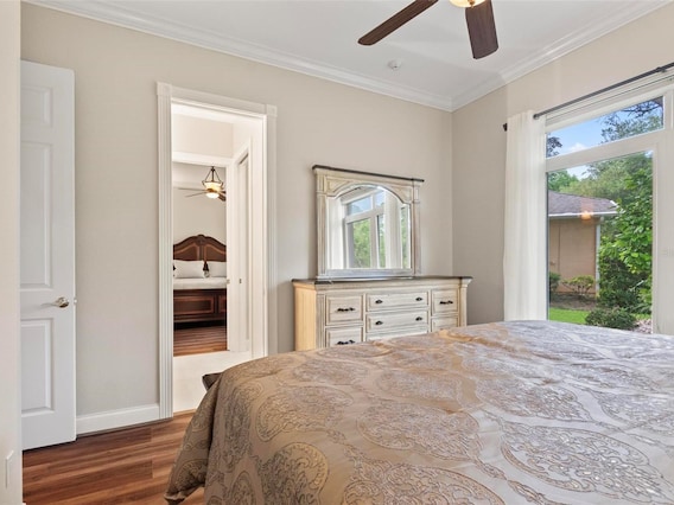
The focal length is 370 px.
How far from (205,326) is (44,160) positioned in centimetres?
458

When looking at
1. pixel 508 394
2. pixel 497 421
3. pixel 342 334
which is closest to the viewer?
pixel 497 421

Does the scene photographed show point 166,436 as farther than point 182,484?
Yes

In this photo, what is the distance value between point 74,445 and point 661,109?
441cm

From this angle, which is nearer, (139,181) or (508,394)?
(508,394)

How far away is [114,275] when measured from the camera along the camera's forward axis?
2525mm

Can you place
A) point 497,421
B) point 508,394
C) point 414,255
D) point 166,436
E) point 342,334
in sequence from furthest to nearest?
point 414,255
point 342,334
point 166,436
point 508,394
point 497,421

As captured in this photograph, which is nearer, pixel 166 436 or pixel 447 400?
pixel 447 400

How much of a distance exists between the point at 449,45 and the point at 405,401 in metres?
3.02

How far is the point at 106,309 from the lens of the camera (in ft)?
8.19

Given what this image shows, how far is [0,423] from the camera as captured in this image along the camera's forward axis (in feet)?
4.23

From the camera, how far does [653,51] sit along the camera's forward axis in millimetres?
2543

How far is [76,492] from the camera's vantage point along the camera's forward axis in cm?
178

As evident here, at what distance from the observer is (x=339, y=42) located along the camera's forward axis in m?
2.97

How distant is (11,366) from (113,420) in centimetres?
134

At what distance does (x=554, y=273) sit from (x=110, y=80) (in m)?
3.79

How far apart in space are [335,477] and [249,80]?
123 inches

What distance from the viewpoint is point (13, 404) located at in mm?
1404

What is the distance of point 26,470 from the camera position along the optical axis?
1965mm

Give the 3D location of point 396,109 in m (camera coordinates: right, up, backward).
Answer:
(0.61, 1.46, -3.80)

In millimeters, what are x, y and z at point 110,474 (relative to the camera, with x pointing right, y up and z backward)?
(-1205, -1186, -1936)

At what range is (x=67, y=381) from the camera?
226 centimetres

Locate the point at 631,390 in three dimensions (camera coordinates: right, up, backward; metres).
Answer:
(0.81, -0.38, -1.04)
